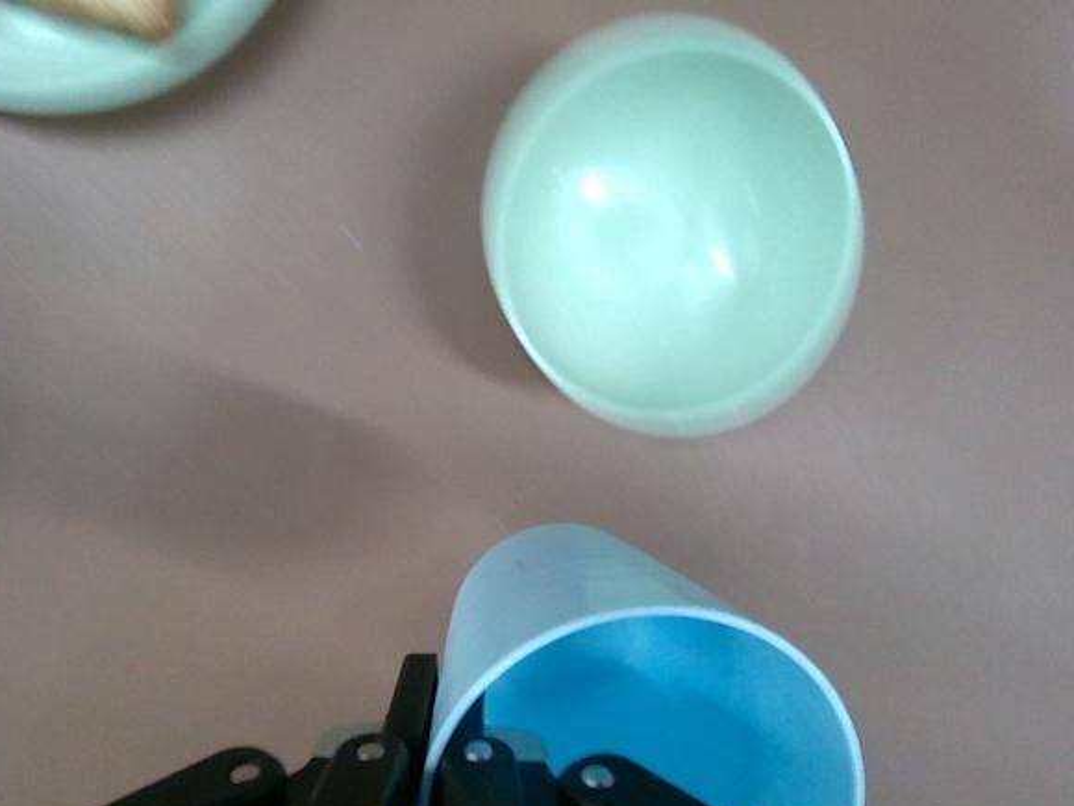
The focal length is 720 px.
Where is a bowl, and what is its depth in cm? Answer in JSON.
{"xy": [671, 221], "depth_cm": 28.6}
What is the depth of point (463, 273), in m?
0.294
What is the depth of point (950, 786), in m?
0.369
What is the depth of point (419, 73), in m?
0.279
